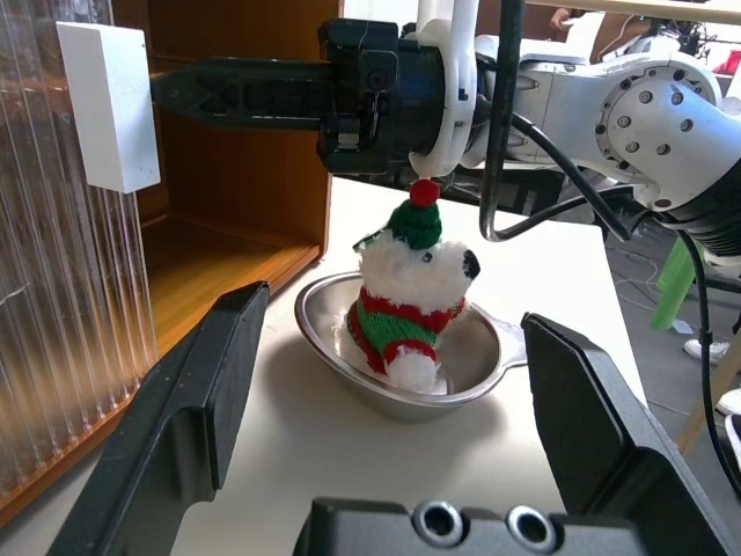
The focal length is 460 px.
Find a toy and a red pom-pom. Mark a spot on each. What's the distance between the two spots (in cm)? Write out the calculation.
Toy: pixel (418, 277), depth: about 24.5 cm
Red pom-pom: pixel (425, 191), depth: about 20.4 cm
Gap in the image plane: about 3.8 cm
Depth gap = 24.5 - 20.4 = 4.1 cm
Total distance = sqrt(gap in the image plane^2 + depth gap^2) = sqrt(3.8^2 + 4.1^2) = 5.6 cm
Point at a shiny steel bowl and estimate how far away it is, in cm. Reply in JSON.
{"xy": [479, 346], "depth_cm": 29.8}
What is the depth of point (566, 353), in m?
0.088
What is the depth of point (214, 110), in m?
0.183
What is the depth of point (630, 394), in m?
0.076
